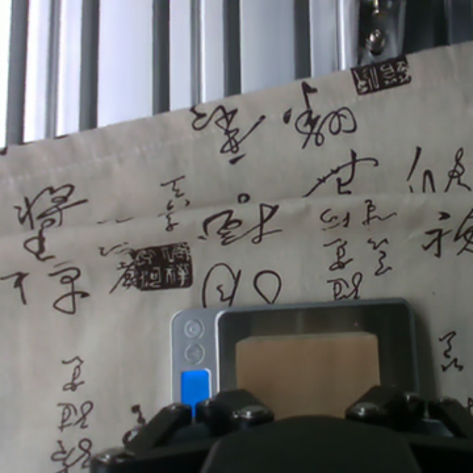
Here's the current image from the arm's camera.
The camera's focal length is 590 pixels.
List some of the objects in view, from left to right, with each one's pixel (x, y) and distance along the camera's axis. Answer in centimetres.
- white vertical blind: [38, 50], 32.5 cm
- white vertical blind: [68, 58], 32.5 cm
- white vertical blind: [125, 62], 32.6 cm
- white vertical blind: [180, 24], 33.0 cm
- silver digital scale: [204, 342], 29.8 cm
- white vertical blind: [212, 51], 32.8 cm
- white vertical blind: [267, 26], 33.1 cm
- white vertical blind: [317, 30], 33.2 cm

